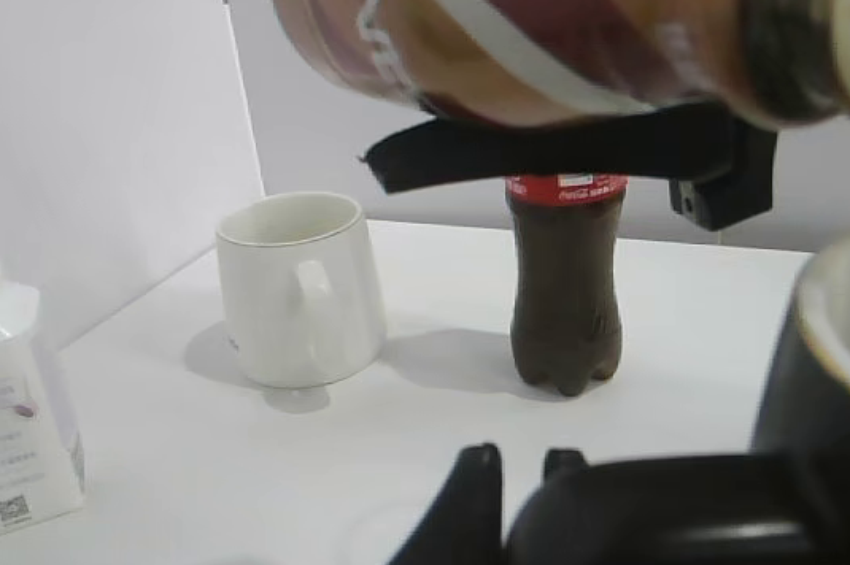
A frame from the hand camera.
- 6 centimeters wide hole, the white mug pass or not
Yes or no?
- No
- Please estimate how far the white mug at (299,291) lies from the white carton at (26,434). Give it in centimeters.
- 14.0 centimeters
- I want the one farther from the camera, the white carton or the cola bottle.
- The cola bottle
